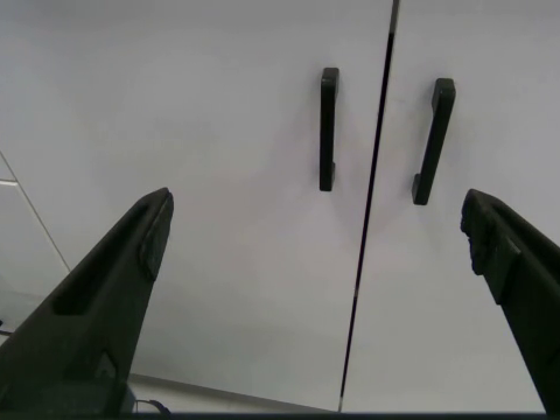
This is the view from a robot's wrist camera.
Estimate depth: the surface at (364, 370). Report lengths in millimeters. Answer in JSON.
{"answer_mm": 600}

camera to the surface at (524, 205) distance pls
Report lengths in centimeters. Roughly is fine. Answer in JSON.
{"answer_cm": 34}

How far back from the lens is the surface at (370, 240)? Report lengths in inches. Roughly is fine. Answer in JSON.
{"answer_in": 16}

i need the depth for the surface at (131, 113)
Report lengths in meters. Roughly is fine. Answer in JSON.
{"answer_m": 0.36}

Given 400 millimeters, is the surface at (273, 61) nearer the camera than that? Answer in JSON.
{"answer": true}

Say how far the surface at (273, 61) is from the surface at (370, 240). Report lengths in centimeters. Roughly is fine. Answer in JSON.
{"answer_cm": 21}

